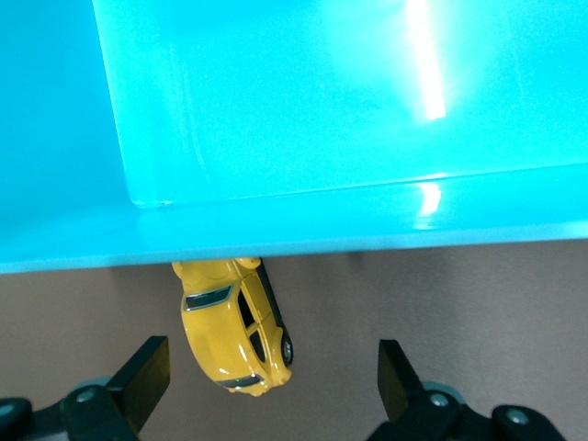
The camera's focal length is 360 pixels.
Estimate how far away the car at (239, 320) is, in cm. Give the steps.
Physical span ≈ 5.3 cm
Endpoints: (187, 339), (277, 307)
Span in the image = √((277 - 187)² + (339 - 307)²) = 96 px
Depth = focal length × physical span / span in the image = 360 × 5.3 / 96 = 19.9 cm
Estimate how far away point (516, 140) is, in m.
0.17
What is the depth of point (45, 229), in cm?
16.7
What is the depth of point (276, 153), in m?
0.20
